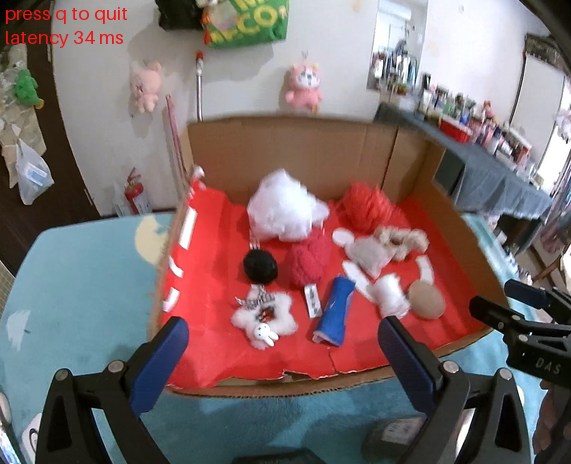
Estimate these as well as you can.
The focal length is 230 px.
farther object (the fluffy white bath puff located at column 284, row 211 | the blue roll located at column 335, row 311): the fluffy white bath puff
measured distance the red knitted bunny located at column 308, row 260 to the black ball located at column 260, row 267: 2 inches
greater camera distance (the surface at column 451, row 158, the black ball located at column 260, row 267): the surface at column 451, row 158
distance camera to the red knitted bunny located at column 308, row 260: 9 inches
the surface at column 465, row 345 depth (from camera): 6 inches
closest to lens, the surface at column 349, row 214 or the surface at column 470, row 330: the surface at column 470, row 330
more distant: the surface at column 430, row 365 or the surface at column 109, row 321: the surface at column 109, row 321
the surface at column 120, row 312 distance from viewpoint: 8 inches
